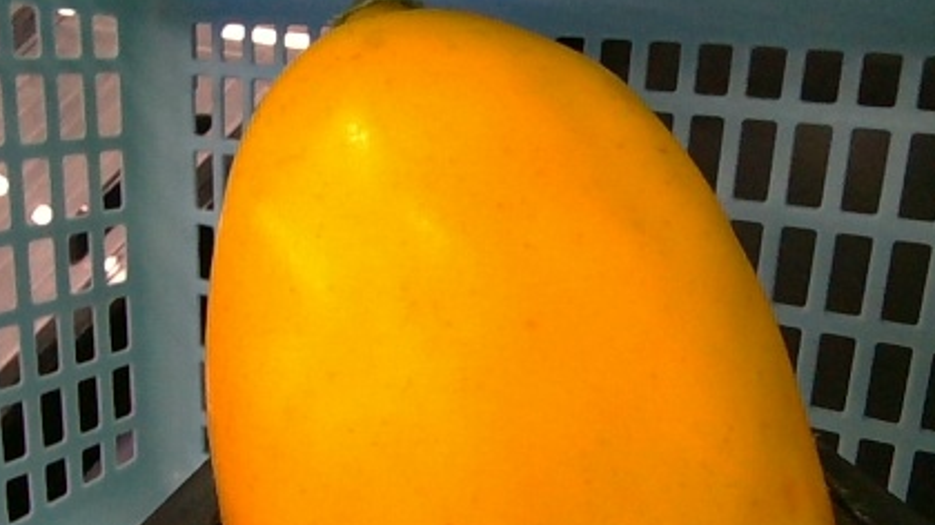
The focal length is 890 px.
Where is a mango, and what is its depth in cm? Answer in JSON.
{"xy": [522, 441], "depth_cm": 6.5}
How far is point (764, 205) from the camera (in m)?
0.25
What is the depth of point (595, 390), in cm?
6.6
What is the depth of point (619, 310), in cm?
6.7
